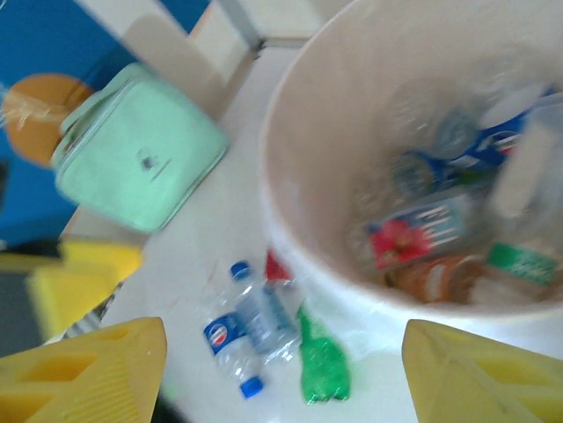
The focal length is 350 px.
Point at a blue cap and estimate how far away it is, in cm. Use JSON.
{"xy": [252, 385], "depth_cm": 47.0}
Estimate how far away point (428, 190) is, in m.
0.38
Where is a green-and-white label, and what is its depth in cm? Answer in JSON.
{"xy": [537, 268], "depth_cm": 23.4}
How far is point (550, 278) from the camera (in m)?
0.23
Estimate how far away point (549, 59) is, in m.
0.28
